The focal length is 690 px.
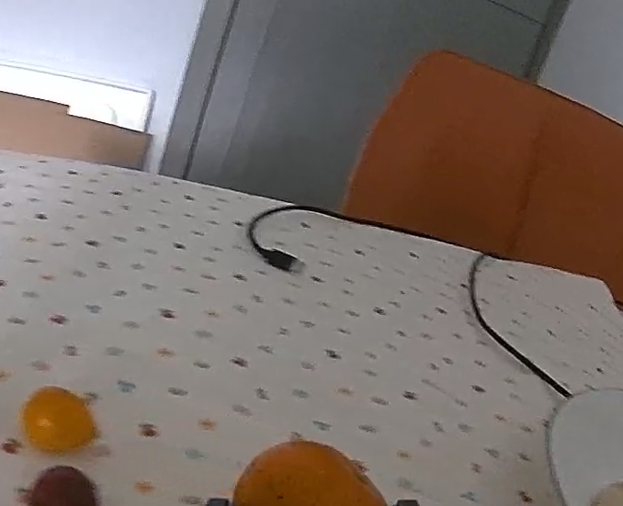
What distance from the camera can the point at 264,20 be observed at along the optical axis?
160.6 cm

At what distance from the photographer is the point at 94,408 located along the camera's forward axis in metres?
0.263

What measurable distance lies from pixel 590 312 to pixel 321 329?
0.969ft

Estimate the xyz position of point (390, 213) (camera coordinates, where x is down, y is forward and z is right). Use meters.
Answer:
(-0.041, 0.704, 0.080)

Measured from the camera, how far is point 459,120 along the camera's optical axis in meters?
0.749

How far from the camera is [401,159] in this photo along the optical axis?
0.708 m

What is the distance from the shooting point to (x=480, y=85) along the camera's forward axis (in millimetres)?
771

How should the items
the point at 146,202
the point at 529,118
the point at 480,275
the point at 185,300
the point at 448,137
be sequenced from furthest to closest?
the point at 529,118
the point at 448,137
the point at 480,275
the point at 146,202
the point at 185,300

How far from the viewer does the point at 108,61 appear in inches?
62.79

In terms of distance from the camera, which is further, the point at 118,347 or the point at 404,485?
the point at 118,347

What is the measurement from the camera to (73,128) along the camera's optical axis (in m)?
1.577

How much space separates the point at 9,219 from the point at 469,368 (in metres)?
0.290

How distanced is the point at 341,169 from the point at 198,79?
0.440 m

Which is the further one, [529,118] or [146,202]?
[529,118]

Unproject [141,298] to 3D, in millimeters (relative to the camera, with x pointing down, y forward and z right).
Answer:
(23, 348, -88)

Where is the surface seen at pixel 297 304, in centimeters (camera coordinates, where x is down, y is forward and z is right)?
(3.0, 39.8, -0.8)

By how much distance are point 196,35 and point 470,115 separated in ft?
3.345

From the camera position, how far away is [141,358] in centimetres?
30.2

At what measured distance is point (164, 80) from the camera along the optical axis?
5.386 ft

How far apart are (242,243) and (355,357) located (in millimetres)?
130

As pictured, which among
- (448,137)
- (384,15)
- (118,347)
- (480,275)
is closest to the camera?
(118,347)

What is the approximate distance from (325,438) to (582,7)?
1.671 m
